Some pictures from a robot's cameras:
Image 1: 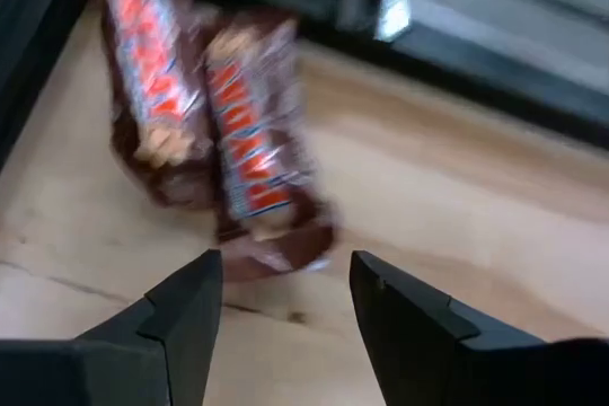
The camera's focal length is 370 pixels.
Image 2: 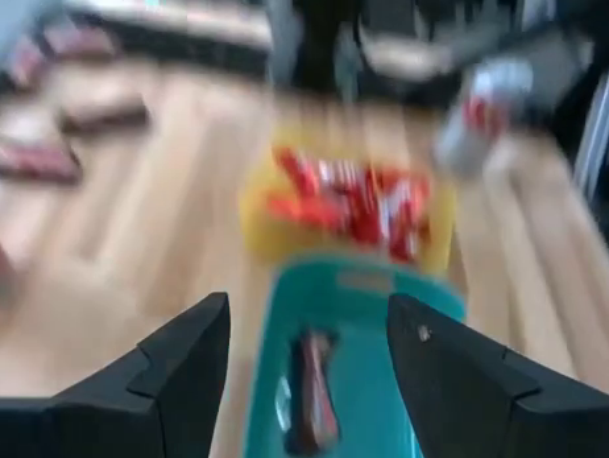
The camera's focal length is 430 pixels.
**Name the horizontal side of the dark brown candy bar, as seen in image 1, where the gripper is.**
right

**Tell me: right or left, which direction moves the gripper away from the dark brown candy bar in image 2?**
right

